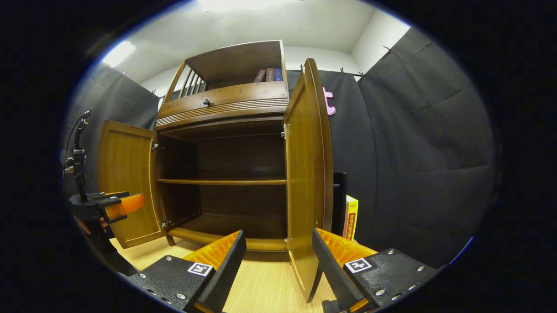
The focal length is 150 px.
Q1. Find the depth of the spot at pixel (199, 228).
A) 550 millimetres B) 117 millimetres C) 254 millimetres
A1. A

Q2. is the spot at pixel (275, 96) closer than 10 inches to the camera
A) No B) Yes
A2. A

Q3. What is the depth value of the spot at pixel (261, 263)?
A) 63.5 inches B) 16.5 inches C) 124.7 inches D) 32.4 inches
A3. B

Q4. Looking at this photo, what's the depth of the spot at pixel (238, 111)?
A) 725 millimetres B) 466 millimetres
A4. B

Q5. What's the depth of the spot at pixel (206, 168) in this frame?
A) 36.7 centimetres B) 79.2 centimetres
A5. B

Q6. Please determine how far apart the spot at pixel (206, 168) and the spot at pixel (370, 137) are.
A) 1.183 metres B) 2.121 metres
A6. A

